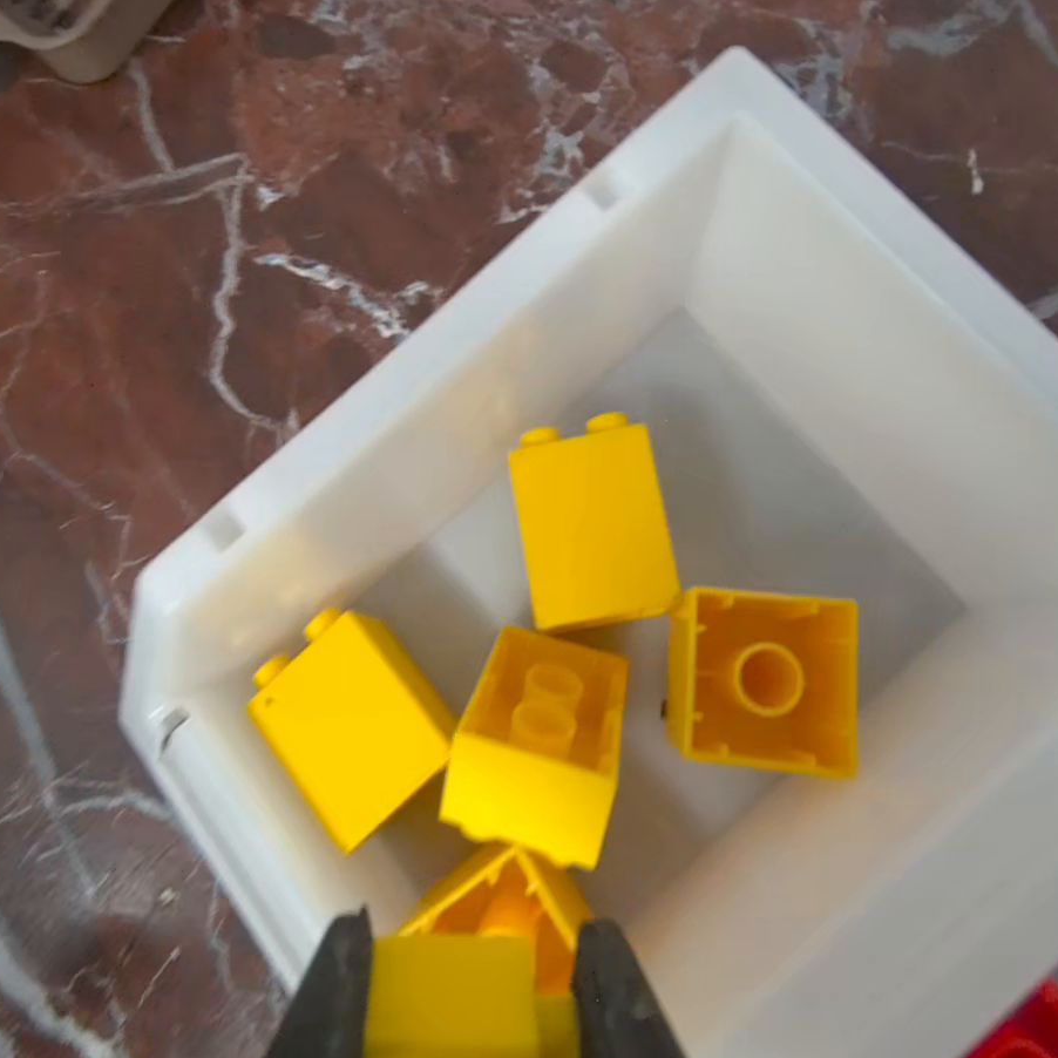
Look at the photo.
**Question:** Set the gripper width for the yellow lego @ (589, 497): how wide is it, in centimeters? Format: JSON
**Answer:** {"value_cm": 3.2}

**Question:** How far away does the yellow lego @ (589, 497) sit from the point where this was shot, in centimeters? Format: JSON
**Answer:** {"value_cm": 17.7}

